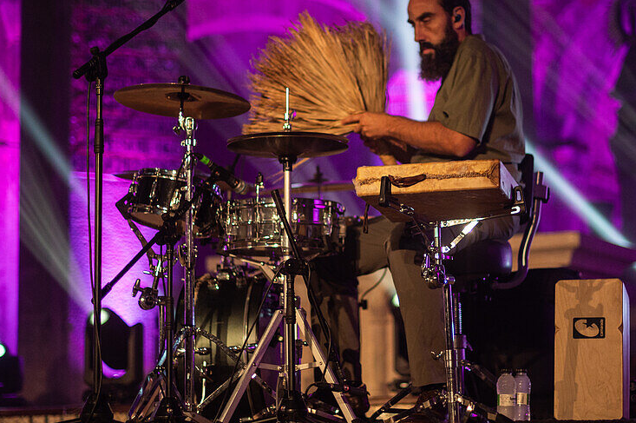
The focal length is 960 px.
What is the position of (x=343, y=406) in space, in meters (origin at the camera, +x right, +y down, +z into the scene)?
(0.09, 0.70, 3.46)

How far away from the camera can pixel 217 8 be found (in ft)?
40.8

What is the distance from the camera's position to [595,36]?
12545 millimetres

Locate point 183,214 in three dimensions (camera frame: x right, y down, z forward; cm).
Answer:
(-52, 1, 372)

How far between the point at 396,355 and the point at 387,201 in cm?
280

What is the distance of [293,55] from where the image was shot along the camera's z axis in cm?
434

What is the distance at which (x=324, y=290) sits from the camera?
4.21 meters

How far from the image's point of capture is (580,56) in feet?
41.4

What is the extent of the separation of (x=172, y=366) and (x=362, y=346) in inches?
97.1

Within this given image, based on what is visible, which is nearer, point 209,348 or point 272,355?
point 209,348

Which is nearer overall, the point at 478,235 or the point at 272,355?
the point at 478,235

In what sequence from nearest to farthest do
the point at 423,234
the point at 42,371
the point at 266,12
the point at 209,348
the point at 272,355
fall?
1. the point at 423,234
2. the point at 209,348
3. the point at 272,355
4. the point at 42,371
5. the point at 266,12

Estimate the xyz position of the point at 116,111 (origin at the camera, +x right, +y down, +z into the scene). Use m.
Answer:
(-2.20, -1.09, 10.39)

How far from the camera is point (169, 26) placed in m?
10.8

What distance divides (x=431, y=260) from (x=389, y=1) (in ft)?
27.2

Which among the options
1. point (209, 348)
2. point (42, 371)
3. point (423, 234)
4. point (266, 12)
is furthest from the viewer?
point (266, 12)

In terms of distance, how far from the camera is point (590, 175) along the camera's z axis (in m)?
12.7

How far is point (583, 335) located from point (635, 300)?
24.8 feet

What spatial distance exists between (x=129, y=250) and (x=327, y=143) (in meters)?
6.94

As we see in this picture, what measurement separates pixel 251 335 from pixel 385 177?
4.34 feet

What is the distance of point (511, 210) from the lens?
127 inches

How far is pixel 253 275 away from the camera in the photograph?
439 cm

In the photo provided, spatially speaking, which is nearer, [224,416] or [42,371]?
[224,416]
